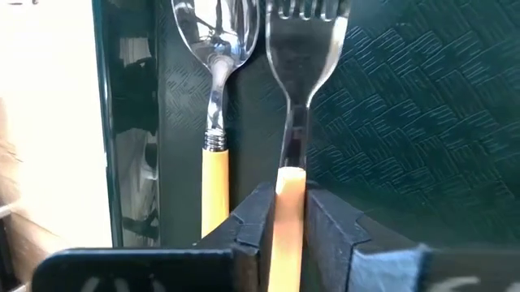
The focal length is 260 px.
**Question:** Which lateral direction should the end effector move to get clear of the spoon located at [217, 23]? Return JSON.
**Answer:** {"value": "right"}

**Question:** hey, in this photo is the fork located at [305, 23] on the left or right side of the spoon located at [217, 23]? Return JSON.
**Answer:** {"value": "right"}

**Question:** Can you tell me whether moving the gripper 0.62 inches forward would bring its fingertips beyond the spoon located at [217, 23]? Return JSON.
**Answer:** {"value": false}

